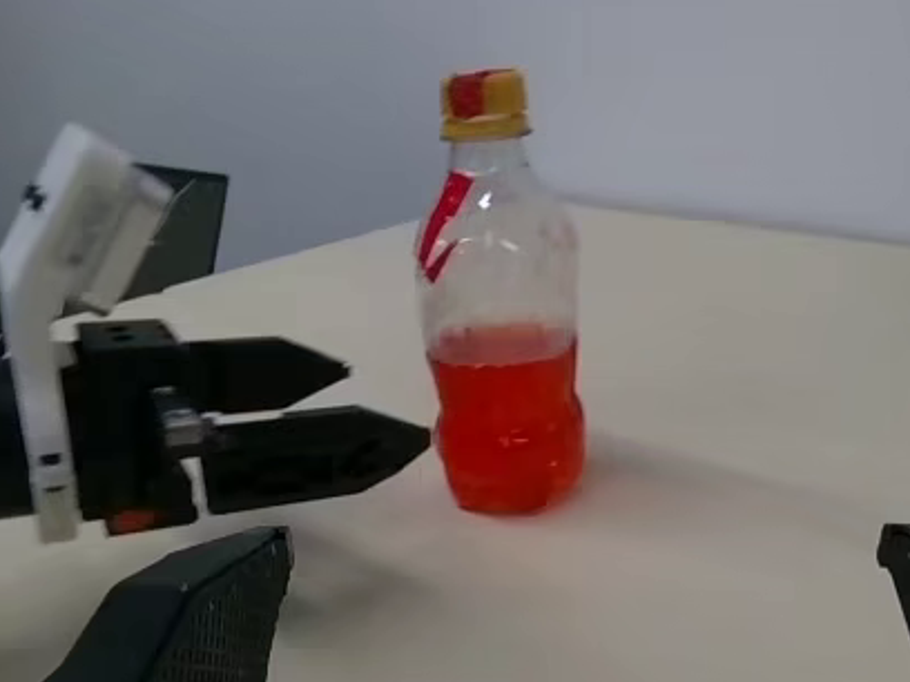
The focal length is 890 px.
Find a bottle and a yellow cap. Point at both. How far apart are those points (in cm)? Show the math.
Bottle: pixel (498, 252), depth ≈ 30.8 cm
Yellow cap: pixel (482, 103), depth ≈ 30.1 cm
Difference across the image ≈ 5.0 cm
Depth difference = 30.8 − 30.1 = 0.7 cm
Total distance = √(difference across the image² + depth difference²) = √(5.0² + 0.7²) = 5.0 cm
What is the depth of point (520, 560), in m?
0.334
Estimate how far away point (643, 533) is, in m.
0.346
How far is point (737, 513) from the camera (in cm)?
35.1
